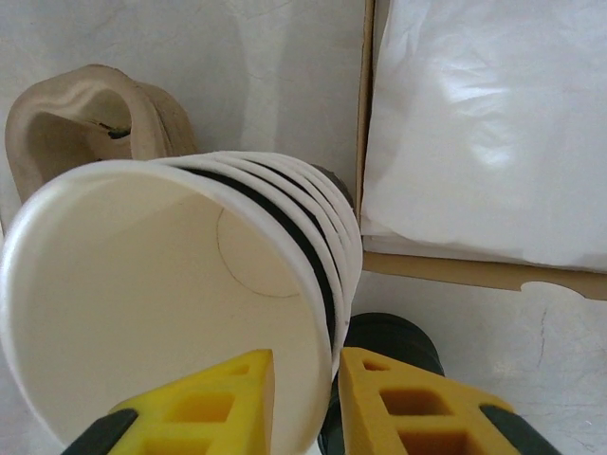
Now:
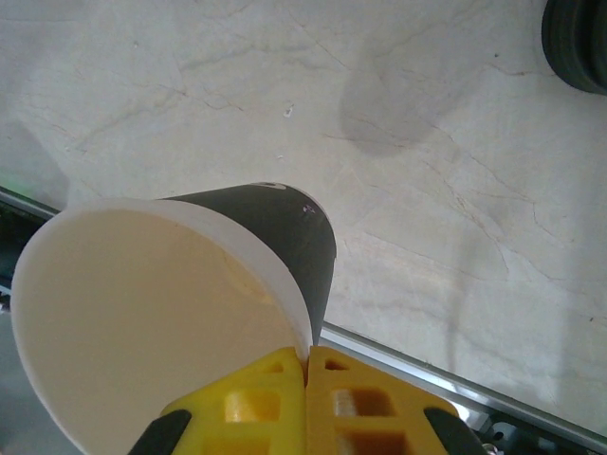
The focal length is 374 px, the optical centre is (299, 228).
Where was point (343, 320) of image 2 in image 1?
out of view
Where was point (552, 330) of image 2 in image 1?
out of view
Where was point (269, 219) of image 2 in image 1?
moved
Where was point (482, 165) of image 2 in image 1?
out of view
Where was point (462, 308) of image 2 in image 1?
out of view
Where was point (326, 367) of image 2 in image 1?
on the gripper
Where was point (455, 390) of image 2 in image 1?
out of view
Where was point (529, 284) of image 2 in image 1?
out of view
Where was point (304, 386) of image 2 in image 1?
on the gripper
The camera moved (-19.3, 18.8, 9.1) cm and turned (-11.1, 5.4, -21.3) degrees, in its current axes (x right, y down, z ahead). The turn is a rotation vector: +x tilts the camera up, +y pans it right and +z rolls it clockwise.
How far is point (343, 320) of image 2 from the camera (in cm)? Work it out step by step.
Match in image 1: out of view, so can't triangulate
Estimated depth ≈ 33.5 cm
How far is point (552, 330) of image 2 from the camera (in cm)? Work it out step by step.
Match in image 1: out of view, so can't triangulate
Estimated depth ≈ 29.2 cm
